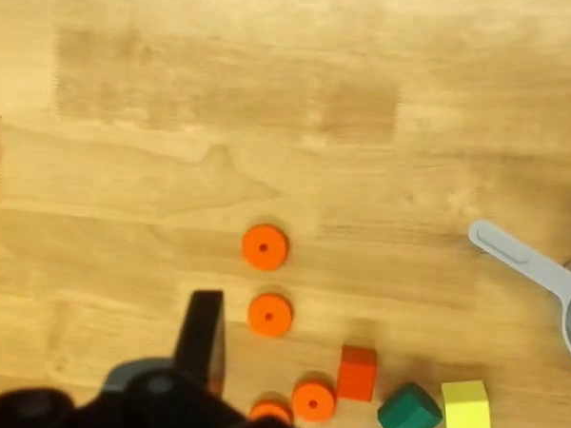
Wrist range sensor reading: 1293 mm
How far away does the point at (355,411) sit from the point where this was shot (inches)? Round it.
Relative to the camera, the point at (355,411) sits at a depth of 23 inches.
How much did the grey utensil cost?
The photo doesn't show what the utensil cost, so I can't tell.
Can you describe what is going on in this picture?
Several small colored pieces, including orange discs with center holes and red, green and yellow blocks, are spread over a wooden surface. A light grey utensil with a handle lies at the right, partly out of view. A dark gripper reaches in from the bottom left.
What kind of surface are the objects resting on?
A light wooden surface.
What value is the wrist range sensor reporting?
The wrist range sensor reports 1293 mm.
